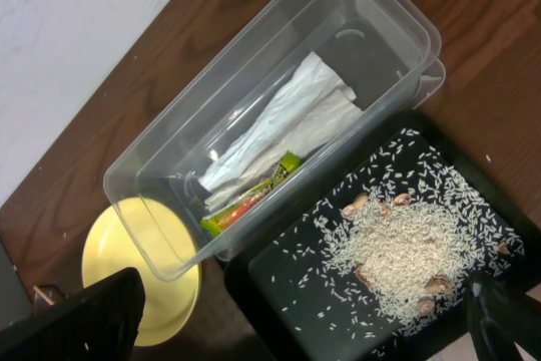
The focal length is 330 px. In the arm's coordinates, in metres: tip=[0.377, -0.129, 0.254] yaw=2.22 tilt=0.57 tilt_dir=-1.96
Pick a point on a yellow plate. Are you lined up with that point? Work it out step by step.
Yellow plate: pixel (112, 255)
Spot straight below the gripper: (377, 227)
Error right in the image ≈ -0.357 m
Error up in the image ≈ -0.050 m
Image right, in the arm's axes = (cos(yaw), sin(yaw)) = (cos(2.22), sin(2.22)) = (-0.605, 0.797)
Image up, in the arm's axes = (-sin(yaw), cos(yaw)) = (-0.797, -0.605)
Move = error right · image right + error up · image up = -0.357 · (-0.605, 0.797) + (-0.050) · (-0.797, -0.605) = (0.256, -0.254) m
New position = tip + move = (0.377, -0.129) + (0.256, -0.254) = (0.633, -0.383) m
Distance to move = √(0.256² + (-0.254)²) = 0.361 m
Lined up (within 0.02 m)? 0.361 ≥ 0.02, so no
